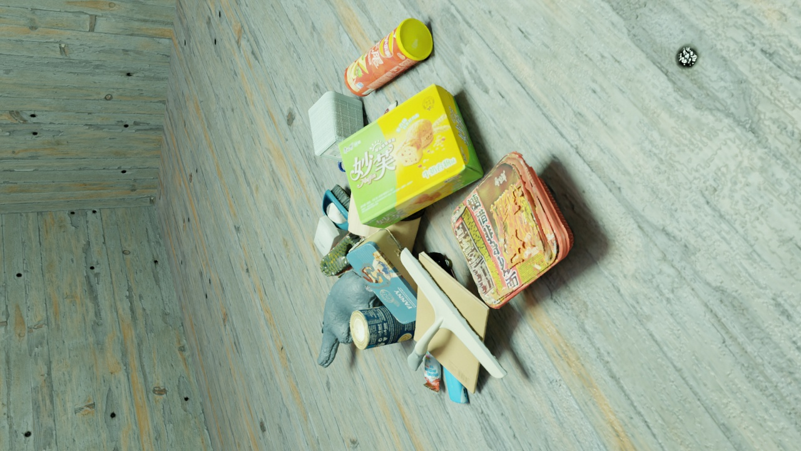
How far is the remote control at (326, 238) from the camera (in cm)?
126.1
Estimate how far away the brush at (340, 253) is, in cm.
122.7
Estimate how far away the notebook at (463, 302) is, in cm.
92.2
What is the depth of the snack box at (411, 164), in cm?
94.1
